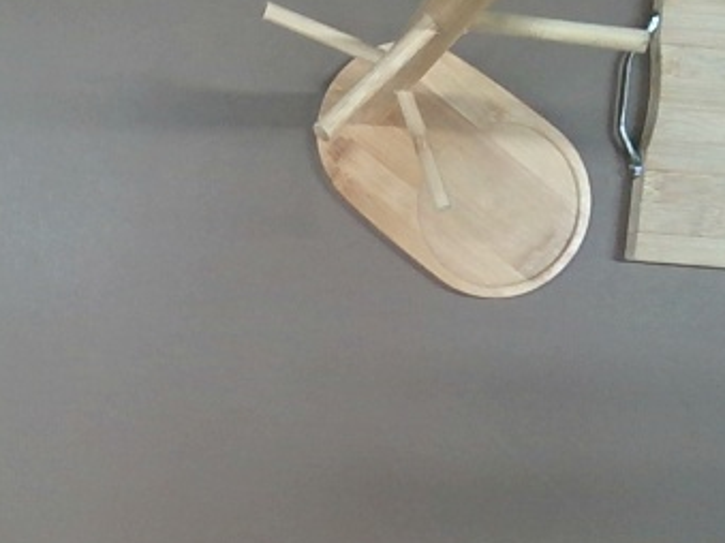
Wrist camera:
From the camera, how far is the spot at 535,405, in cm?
65.3 centimetres
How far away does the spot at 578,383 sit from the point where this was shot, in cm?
65.8 centimetres
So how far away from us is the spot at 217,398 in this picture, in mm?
617 millimetres
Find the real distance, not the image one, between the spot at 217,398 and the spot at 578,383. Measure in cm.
27.7 centimetres
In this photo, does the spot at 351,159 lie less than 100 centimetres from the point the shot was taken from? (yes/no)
Yes
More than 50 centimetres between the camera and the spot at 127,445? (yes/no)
Yes
